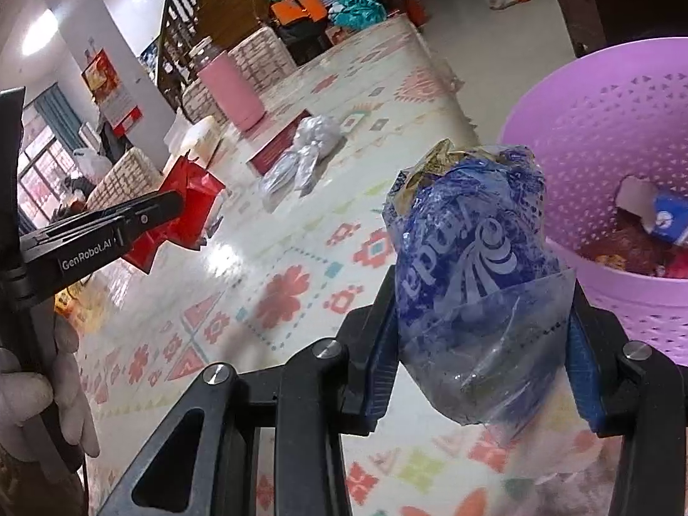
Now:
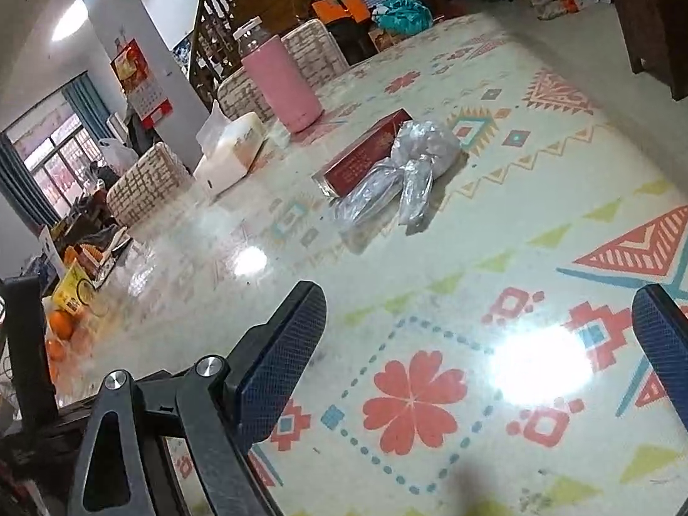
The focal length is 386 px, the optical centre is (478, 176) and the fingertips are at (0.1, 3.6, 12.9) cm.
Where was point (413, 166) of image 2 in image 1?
[306, 150]
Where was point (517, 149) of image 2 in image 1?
[377, 132]
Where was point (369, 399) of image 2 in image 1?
[261, 299]
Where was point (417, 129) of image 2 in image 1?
[310, 123]
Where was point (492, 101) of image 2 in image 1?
[375, 97]
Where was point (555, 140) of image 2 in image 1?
[401, 124]
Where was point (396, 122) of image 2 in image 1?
[299, 119]
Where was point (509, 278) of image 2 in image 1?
[346, 217]
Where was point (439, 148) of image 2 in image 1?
[323, 136]
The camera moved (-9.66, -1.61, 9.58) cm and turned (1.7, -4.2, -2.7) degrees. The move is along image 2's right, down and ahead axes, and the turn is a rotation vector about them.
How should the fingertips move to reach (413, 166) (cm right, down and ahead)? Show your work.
Same point in image 1: (306, 150)
Lens distortion: too large to triangulate
Depth ≈ 27.1 cm
Right of the camera = (x - centre x) × depth / focal length = (413 - 478) × 27.1 / 386 = -4.6 cm
Down from the camera = (y - centre y) × depth / focal length = (166 - 176) × 27.1 / 386 = -0.7 cm
From the fingertips = (right, down, depth) - fingertips = (-4.6, -0.7, 27.1) - (0.1, 3.6, 12.9) = (-4.7, -4.3, 14.2) cm
Between the fingers? no
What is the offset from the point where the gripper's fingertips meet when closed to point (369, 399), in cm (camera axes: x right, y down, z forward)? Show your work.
Same point in image 1: (261, 299)
Lens distortion: too large to triangulate
Depth ≈ 16.1 cm
Right of the camera ≈ -5.4 cm
Down from the camera ≈ 11.0 cm
From the fingertips = (right, down, depth) - fingertips = (-5.4, 11.0, 16.1) - (0.1, 3.6, 12.9) = (-5.5, 7.4, 3.2) cm
Between the fingers? no
